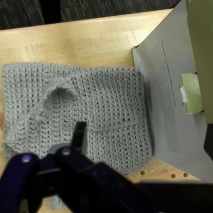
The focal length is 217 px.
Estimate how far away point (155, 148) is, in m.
0.289
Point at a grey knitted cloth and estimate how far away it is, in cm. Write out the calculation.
Pixel: (95, 112)
Edges: (4, 114), (147, 121)
Span in the image = √((147 − 4)² + (121 − 114)²) = 143 px
Real span ≈ 18.2 cm
Distance = focal length × real span / span in the image = 217 × 18.2 / 143 = 27.6 cm
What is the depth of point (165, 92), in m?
0.235
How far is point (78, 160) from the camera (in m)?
0.105
